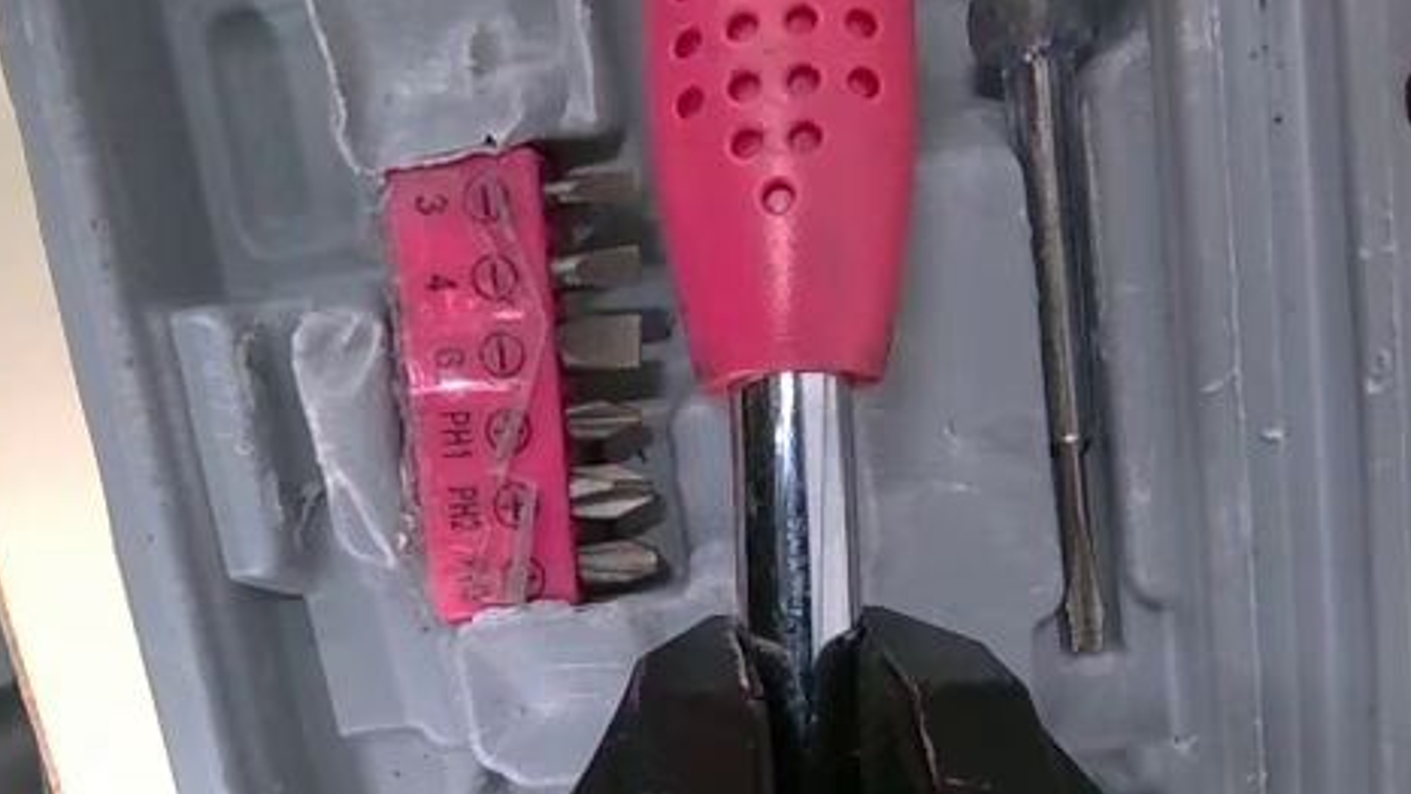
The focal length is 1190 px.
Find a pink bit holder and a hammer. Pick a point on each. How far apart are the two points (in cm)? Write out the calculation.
Pink bit holder: pixel (492, 450), depth ≈ 12.4 cm
Hammer: pixel (764, 101), depth ≈ 9.2 cm
Gap across the image ≈ 3.6 cm
Depth gap = 12.4 - 9.2 = 3.2 cm
Total distance = √(gap across the image² + depth gap²) = √(3.6² + 3.2²) = 4.8 cm
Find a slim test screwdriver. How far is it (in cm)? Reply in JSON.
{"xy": [1055, 219], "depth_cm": 11.7}
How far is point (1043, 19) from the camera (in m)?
0.113
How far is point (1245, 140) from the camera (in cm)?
10.9
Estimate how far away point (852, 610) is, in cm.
9.7
